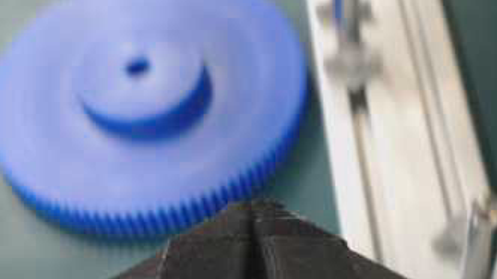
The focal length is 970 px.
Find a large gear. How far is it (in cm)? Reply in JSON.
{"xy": [147, 102], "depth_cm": 41.9}
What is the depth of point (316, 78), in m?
0.45
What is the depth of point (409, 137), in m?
0.41
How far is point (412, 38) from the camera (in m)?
0.44
